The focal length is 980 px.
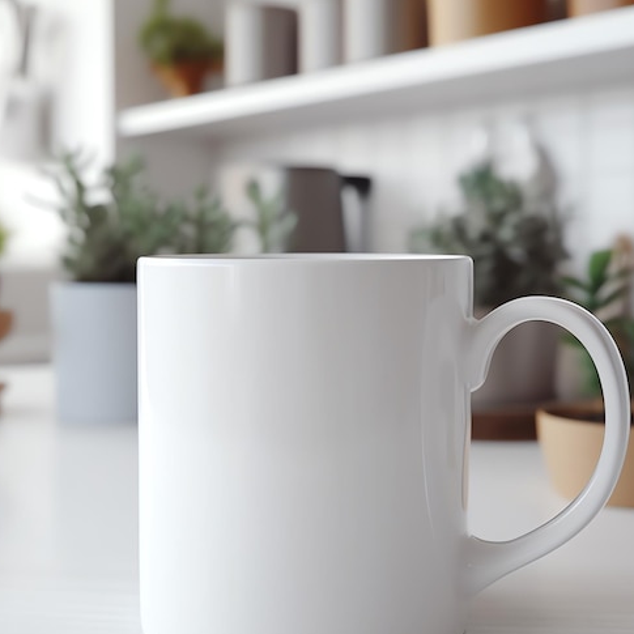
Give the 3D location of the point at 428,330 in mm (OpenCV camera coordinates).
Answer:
(38, 4, 336)

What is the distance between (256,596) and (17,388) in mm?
844

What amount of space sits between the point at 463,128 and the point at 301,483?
3.28 ft

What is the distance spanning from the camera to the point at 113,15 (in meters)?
1.54

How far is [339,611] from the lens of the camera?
1.05ft

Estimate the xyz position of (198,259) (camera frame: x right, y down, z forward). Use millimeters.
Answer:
(-41, -20, 338)

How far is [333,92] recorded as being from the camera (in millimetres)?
1169

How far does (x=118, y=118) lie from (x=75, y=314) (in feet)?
2.39

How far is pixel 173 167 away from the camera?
62.1 inches

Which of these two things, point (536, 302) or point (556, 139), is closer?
point (536, 302)

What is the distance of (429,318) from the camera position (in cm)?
34

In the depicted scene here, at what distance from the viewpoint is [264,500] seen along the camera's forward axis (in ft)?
1.06

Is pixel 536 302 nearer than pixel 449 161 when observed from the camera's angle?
Yes

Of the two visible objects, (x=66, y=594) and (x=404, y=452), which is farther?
(x=66, y=594)

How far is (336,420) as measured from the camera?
1.06 feet

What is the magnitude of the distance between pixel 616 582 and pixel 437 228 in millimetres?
496

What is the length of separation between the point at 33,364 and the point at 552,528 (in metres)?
1.32

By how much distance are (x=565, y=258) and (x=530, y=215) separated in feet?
0.18

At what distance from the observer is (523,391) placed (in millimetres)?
842

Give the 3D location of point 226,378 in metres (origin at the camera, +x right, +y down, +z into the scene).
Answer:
(-0.03, 0.02, 0.33)

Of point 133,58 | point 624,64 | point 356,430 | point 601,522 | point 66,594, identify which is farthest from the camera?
point 133,58

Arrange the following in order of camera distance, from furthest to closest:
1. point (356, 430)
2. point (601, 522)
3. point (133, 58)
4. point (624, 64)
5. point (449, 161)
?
point (133, 58) → point (449, 161) → point (624, 64) → point (601, 522) → point (356, 430)

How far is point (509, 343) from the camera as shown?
0.83 meters
